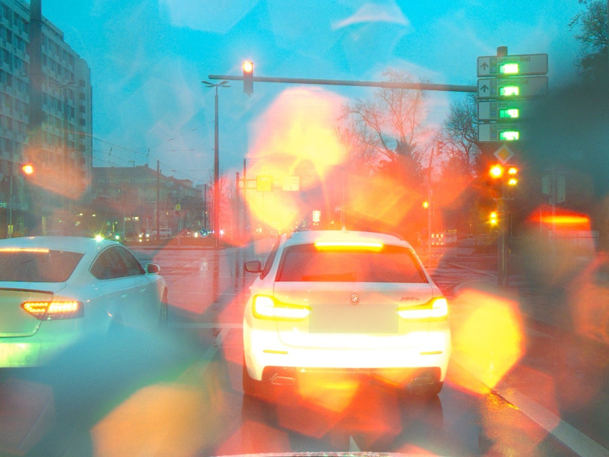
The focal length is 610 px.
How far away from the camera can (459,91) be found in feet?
53.9

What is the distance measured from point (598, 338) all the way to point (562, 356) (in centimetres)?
98

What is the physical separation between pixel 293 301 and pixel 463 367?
4.64 feet

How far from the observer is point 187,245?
52.2m

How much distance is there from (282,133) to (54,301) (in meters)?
64.6

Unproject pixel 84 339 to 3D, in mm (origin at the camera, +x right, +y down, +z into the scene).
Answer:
(-1903, 912, 5329)

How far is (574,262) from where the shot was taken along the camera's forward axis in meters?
15.9

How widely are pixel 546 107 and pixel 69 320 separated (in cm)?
1424

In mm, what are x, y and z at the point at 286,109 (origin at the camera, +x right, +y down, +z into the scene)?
(-1961, -12600, 68259)

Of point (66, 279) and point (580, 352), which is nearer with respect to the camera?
point (66, 279)

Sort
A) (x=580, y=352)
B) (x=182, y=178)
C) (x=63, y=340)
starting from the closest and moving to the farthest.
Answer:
(x=63, y=340) < (x=580, y=352) < (x=182, y=178)

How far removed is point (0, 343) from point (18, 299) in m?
0.35

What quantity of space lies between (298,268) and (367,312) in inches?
25.4

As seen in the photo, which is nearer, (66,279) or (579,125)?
(66,279)

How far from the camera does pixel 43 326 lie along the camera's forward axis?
5050mm

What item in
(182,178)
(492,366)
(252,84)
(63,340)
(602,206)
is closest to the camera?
(492,366)

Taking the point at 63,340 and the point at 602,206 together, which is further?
the point at 602,206

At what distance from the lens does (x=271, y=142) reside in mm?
68867

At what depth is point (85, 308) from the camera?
5255mm

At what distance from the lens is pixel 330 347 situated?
15.8 feet

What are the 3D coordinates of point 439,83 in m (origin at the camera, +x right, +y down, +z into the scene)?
(3.63, -3.71, 16.52)

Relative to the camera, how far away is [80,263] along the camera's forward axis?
5.67 m

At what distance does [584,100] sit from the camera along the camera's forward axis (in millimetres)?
15699
